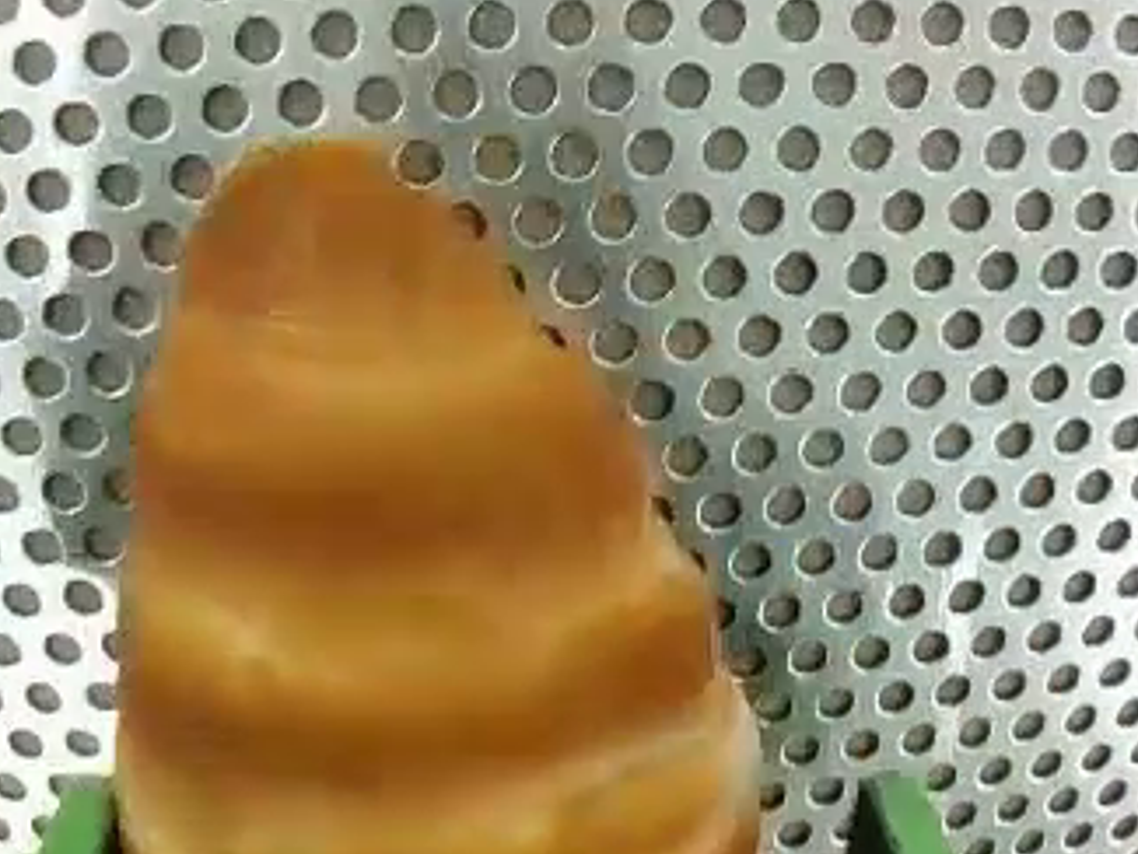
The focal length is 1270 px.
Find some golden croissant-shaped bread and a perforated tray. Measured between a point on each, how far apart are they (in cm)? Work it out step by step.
Golden croissant-shaped bread: pixel (442, 750), depth ~ 11.0 cm
Perforated tray: pixel (964, 22), depth ~ 12.7 cm
Gap in the image plane ~ 9.2 cm
Depth gap = 12.7 - 11.0 = 1.7 cm
Straight-line distance = sqrt(gap in the image plane**2 + depth gap**2) = sqrt(9.2**2 + 1.7**2) = 9.4 cm
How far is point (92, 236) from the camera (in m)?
0.134
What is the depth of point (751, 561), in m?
0.151
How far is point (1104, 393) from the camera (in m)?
0.144
